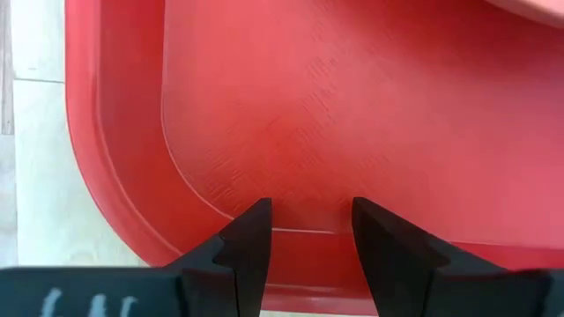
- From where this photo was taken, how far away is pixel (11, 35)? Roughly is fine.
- 0.10 m
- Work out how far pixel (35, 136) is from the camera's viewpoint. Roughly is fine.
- 0.10 m
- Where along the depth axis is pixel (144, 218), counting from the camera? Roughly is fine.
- 0.09 m
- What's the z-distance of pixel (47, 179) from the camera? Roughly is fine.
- 0.11 m
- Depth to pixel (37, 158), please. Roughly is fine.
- 0.10 m
